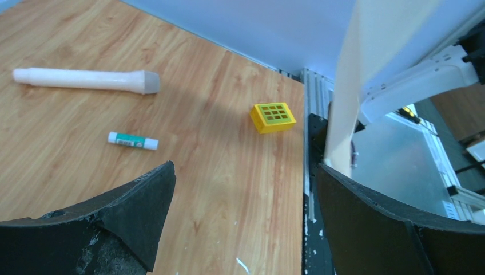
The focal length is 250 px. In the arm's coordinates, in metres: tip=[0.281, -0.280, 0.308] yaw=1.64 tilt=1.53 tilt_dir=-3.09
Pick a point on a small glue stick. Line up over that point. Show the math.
Small glue stick: pixel (125, 140)
Spot straight below the gripper: (180, 261)
Gap right in the image: about -0.126 m
Gap up in the image: about 0.180 m
Image right, in the arm's axes = (cos(yaw), sin(yaw)) = (cos(1.64), sin(1.64)) = (-0.069, 0.998)
Image up, in the arm's axes = (-sin(yaw), cos(yaw)) = (-0.998, -0.069)
Move = gap right * image right + gap up * image up = -0.126 * (-0.069, 0.998) + 0.180 * (-0.998, -0.069) = (-0.171, -0.138) m
Target = tip + move = (0.281, -0.280) + (-0.171, -0.138) = (0.110, -0.418) m
Length of the move = sqrt((-0.171)^2 + (-0.138)^2) = 0.220 m
Lined up before moving (within 0.02 m)? 0.220 >= 0.02, so no
